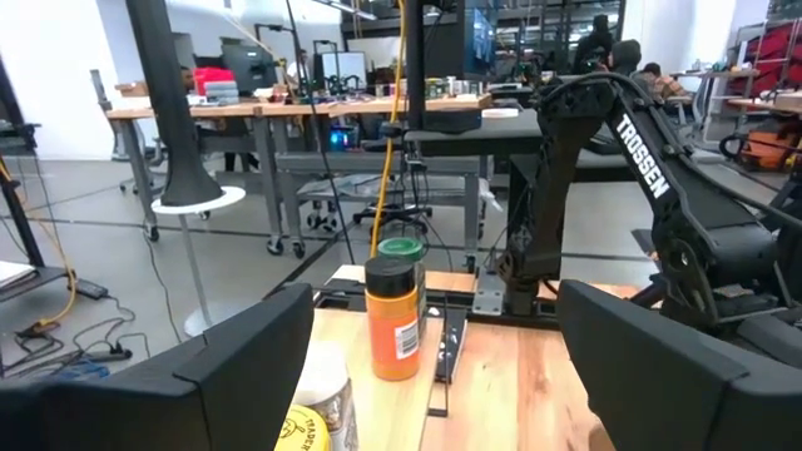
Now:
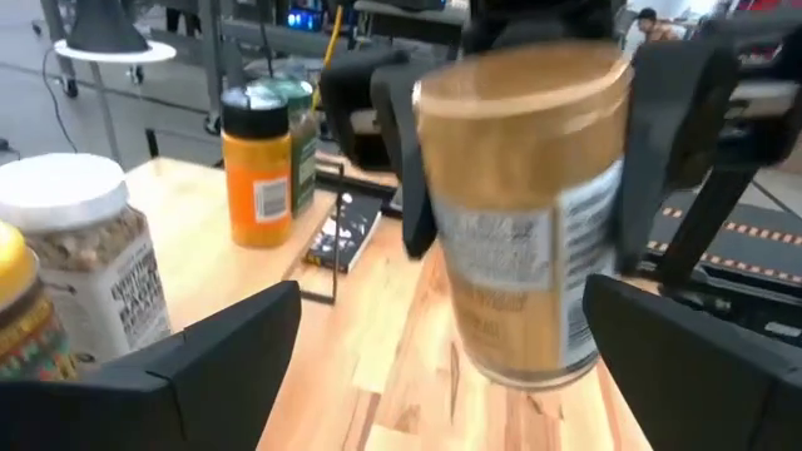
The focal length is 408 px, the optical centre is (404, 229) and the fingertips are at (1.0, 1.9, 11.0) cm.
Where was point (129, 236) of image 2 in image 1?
[346, 397]
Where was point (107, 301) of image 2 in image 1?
[343, 450]
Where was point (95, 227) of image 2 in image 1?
[333, 397]
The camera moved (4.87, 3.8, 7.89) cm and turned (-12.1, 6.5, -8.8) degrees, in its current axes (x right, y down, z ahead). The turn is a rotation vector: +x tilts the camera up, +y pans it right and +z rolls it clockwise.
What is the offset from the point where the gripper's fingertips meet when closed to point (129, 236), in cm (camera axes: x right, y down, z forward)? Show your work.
Match in image 1: (346, 397)
Lens distortion: small
Corrected for the turn = (346, 397) rotated by (12.1, -6.5, 8.8) degrees = (285, 292)
Parallax in x = 285 - 129 = 156 px
Pixels from centre = 285 - 404 = -119 px
Depth = (focal length * move right - pixels from centre * move ahead) / parallax = (408 * 4.87 - (-119) * 7.89) / 156 = (1986.96 - (-938.91)) / 156 = 2925.87 / 156 = 18.8 cm
Right of the camera = (x - centre x) * depth / focal length = (129 - 404) * 18.8 / 408 = -12.7 cm
Down from the camera = (y - centre y) * depth / focal length = (236 - 229) * 18.8 / 408 = 0.3 cm
Offset = (right, down, depth) - fingertips = (-12.7, 0.3, 18.8) - (1.0, 1.9, 11.0) = (-13.7, -1.6, 7.8) cm
Between the fingers? no
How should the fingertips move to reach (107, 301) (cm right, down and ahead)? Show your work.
Match in image 1: (343, 450)
Lens distortion: small
Corrected for the turn = (343, 450) rotated by (12.1, -6.5, 8.8) degrees = (277, 339)
Parallax in x = 277 - 107 = 170 px
Pixels from centre = 277 - 404 = -127 px
Depth = (focal length * move right - pixels from centre * move ahead) / parallax = (408 * 4.87 - (-127) * 7.89) / 170 = (1986.96 - (-1002.03)) / 170 = 2988.99 / 170 = 17.6 cm
Right of the camera ≈ -13.0 cm
Down from the camera ≈ 3.1 cm
Offset = (right, down, depth) - fingertips = (-13.0, 3.1, 17.6) - (1.0, 1.9, 11.0) = (-14.0, 1.2, 6.6) cm
Between the fingers? no
